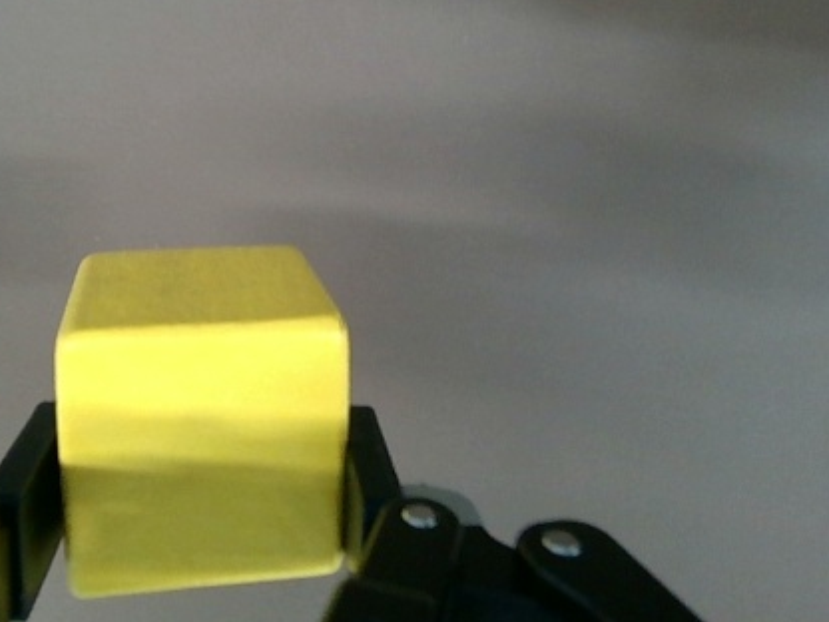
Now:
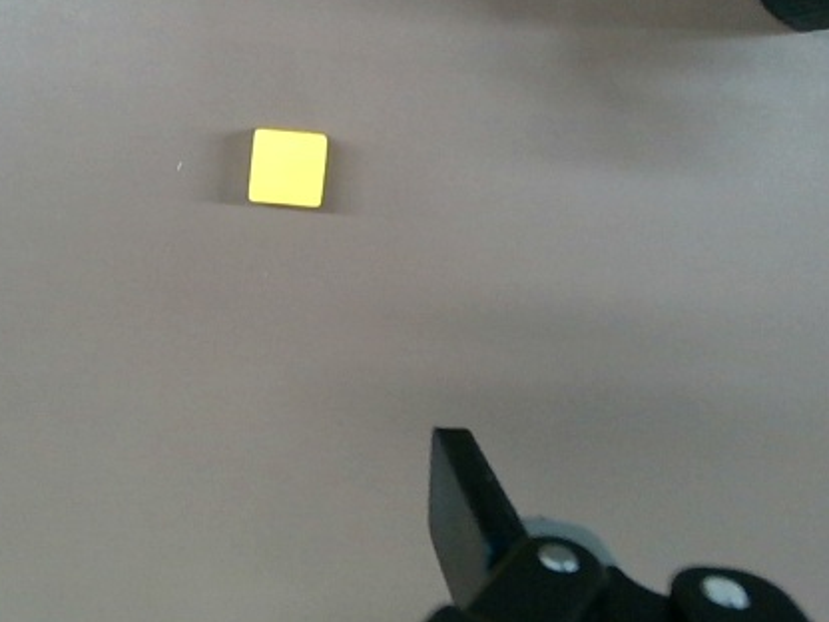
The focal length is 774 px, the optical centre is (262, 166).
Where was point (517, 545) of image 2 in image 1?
on the gripper
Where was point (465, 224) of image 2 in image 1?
[452, 355]
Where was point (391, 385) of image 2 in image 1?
[305, 583]
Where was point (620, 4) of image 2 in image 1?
[775, 5]
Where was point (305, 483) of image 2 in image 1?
out of view
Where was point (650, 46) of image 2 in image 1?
[809, 84]
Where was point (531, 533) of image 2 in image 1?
on the gripper
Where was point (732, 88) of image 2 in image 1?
out of view
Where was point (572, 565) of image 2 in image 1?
on the gripper
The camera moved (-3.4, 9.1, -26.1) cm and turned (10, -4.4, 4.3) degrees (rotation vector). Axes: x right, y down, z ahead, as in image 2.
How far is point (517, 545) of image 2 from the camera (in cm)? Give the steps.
Match in image 1: it moves with the camera, so can't triangulate
Depth by eye ≈ 11.1 cm
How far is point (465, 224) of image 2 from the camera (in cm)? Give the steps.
Match in image 1: (452, 355)
Lens distortion: small
Corrected for the turn = (452, 355) rotated by (-10, 4.4, -4.3) degrees = (550, 494)
Shift in y = 494 − 224 = 270 px
Pixels from centre = 494 − 166 = 328 px
Depth = (focal length × move down − pixels from centre × move ahead) ÷ shift = (774 × 9.1 − 328 × (-26.1)) ÷ 270 = (7043.4 − (-8560.8)) ÷ 270 = 15604.2 ÷ 270 = 57.8 cm
